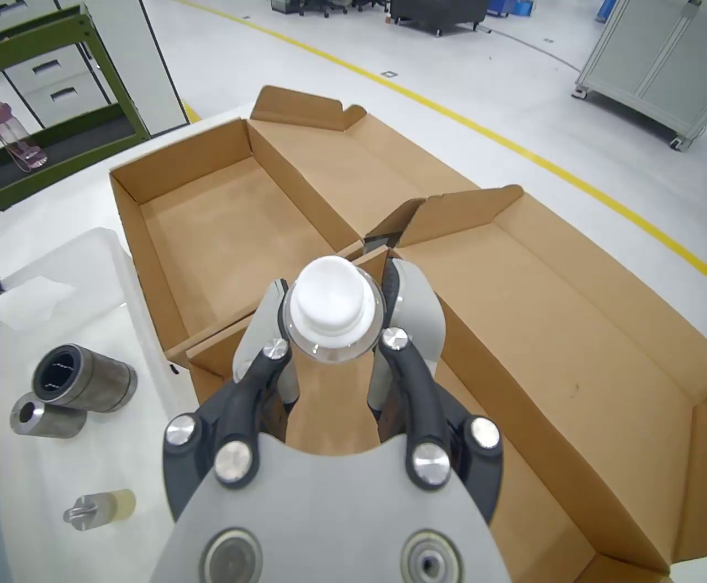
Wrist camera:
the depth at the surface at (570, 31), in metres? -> around 3.492 m
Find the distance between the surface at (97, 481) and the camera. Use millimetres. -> around 229 mm
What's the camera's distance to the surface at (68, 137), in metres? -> around 0.885 m
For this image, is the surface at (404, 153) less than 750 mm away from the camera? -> yes
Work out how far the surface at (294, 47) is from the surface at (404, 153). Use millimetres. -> around 2996 mm
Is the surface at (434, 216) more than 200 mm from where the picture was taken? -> yes
